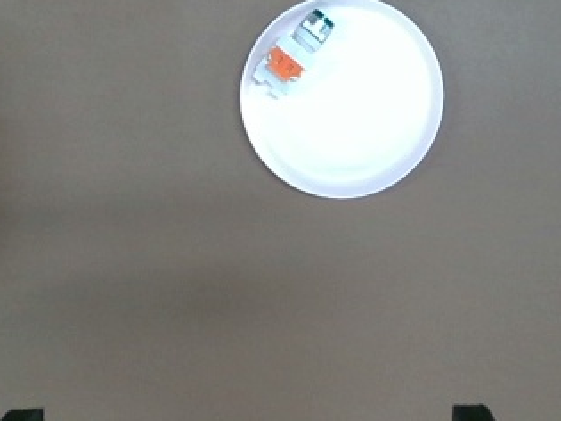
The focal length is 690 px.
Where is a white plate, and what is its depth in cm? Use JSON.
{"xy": [355, 125], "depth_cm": 63.7}
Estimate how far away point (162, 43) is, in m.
0.641
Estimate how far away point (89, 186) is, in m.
0.657
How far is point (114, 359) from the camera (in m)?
0.675
